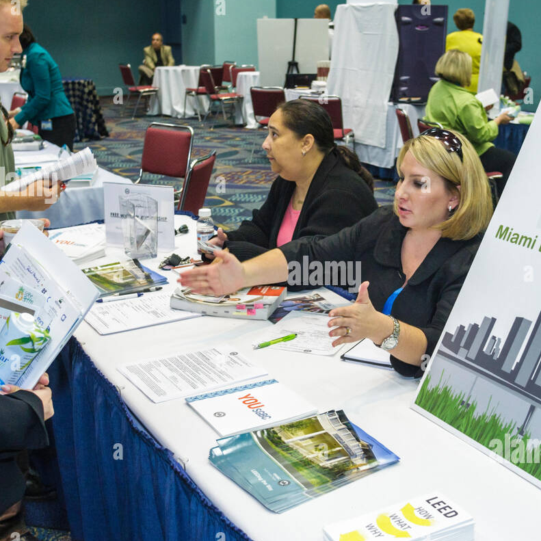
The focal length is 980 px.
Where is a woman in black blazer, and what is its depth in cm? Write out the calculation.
Pixel: (390, 252)
Endpoints: (200, 292), (489, 198)
Span in the image = √((489 − 200)² + (292 − 198)²) = 304 px
Physical span ≈ 79.3 cm
Distance = focal length × physical span / span in the image = 980 × 79.3 / 304 = 255.6 cm
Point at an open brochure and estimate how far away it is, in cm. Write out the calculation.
Pixel: (300, 459)
Endpoints: (217, 468), (389, 450)
Span in the image = √((389 − 217)² + (468 − 450)²) = 173 px
Physical span ≈ 36.3 cm
Distance = focal length × physical span / span in the image = 980 × 36.3 / 173 = 205.6 cm
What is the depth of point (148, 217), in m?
3.287
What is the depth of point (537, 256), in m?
2.125
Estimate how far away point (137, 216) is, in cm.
328.9
